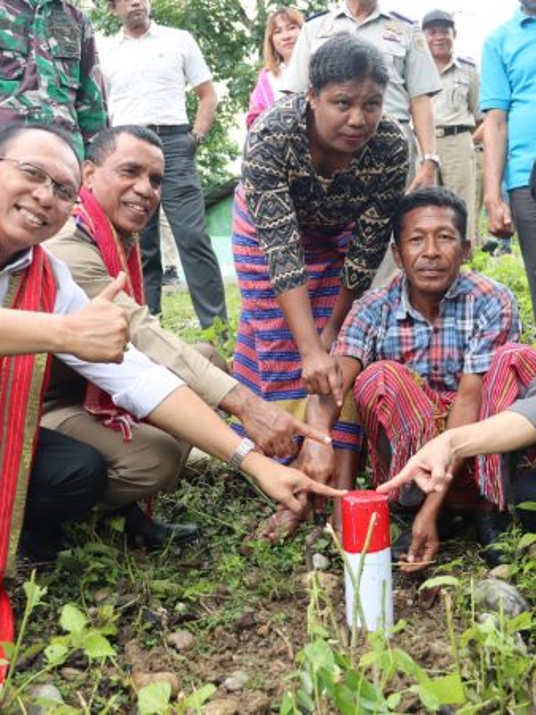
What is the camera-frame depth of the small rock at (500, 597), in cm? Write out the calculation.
Edges: (472, 593), (528, 604)
Actual size across the line of sight ≈ 17.3 cm
Apparent size = √((528 − 472)² + (604 − 593)²) = 57 px
Focal length ≈ 890 px
Depth = focal length × actual size / apparent size = 890 × 17.3 / 57 = 270.1 cm
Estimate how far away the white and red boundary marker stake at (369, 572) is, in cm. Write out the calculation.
Edges: (363, 490), (369, 632)
Actual size across the line of sight ≈ 37.8 cm
Apparent size = √((369 − 363)² + (632 − 490)²) = 142 px
Depth = focal length × actual size / apparent size = 890 × 37.8 / 142 = 236.9 cm
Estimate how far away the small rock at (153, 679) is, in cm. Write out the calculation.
Edges: (130, 679), (179, 684)
Actual size across the line of sight ≈ 13.4 cm
Apparent size = √((179 − 130)² + (684 − 679)²) = 49 px
Depth = focal length × actual size / apparent size = 890 × 13.4 / 49 = 243.4 cm
